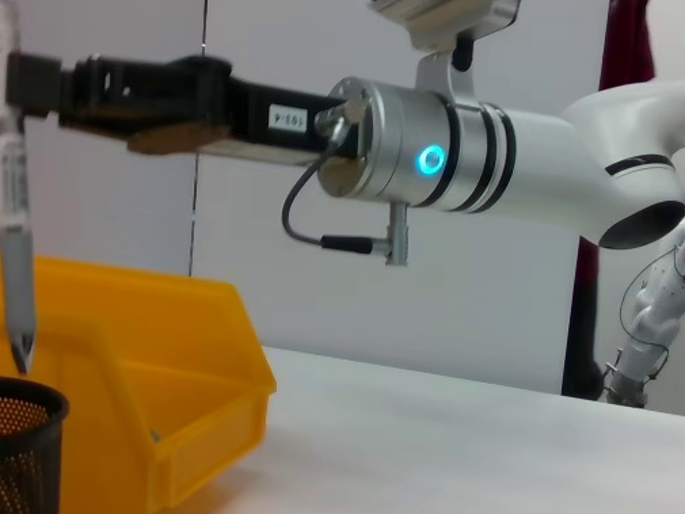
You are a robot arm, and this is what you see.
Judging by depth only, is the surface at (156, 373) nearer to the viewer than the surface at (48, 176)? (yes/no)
yes
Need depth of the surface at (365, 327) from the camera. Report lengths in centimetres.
approx. 86 cm
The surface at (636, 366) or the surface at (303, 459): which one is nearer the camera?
the surface at (303, 459)
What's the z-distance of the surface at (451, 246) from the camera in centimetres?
approx. 83 cm
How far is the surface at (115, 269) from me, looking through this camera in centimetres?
approx. 55 cm
